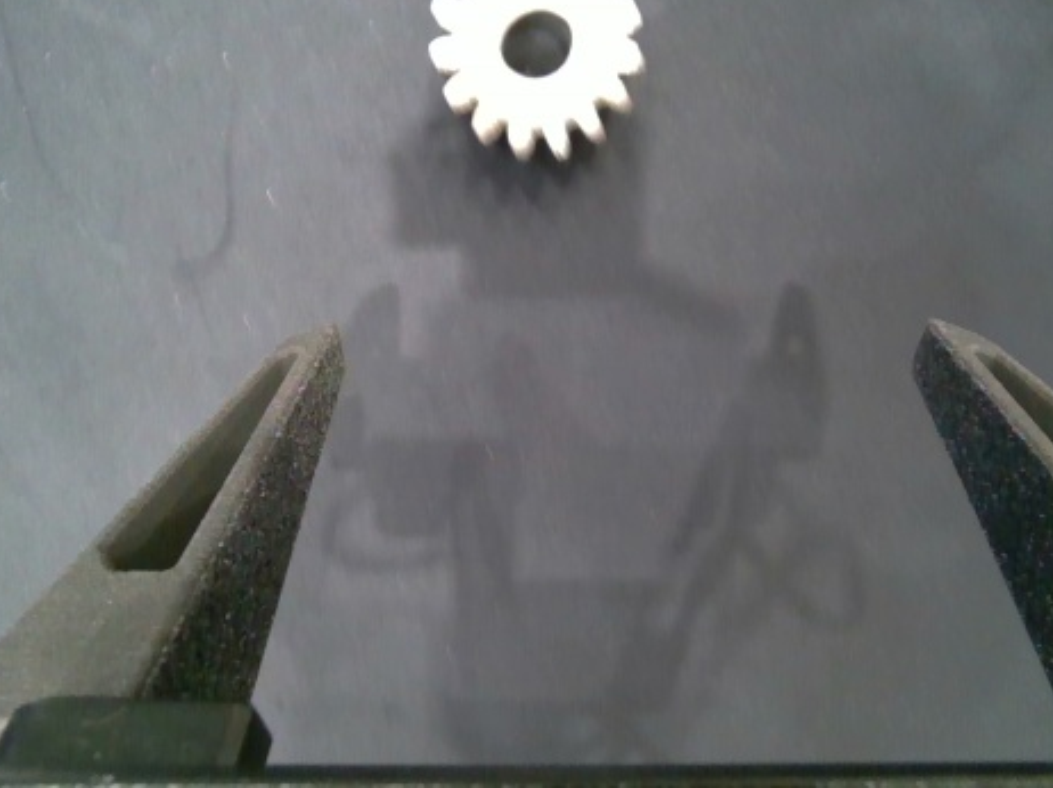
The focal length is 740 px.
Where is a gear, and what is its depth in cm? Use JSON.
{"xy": [534, 94], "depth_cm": 14.9}
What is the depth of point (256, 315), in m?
0.19
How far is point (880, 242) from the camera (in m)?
0.19
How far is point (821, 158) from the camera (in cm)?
17.9
